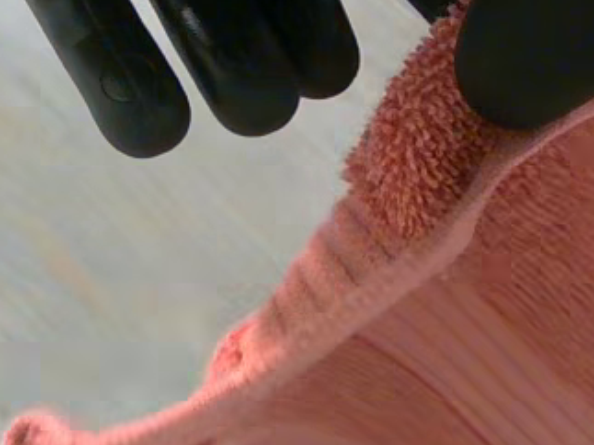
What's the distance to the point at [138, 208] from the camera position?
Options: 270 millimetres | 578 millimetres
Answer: 578 millimetres
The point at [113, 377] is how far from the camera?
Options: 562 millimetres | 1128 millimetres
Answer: 562 millimetres
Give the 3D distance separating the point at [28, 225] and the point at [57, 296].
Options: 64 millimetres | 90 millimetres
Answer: 64 millimetres
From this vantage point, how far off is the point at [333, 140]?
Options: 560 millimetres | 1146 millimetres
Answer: 560 millimetres
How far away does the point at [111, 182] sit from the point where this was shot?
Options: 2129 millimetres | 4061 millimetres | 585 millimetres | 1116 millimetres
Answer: 585 millimetres
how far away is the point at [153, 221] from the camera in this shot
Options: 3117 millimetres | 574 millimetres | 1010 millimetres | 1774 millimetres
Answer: 574 millimetres
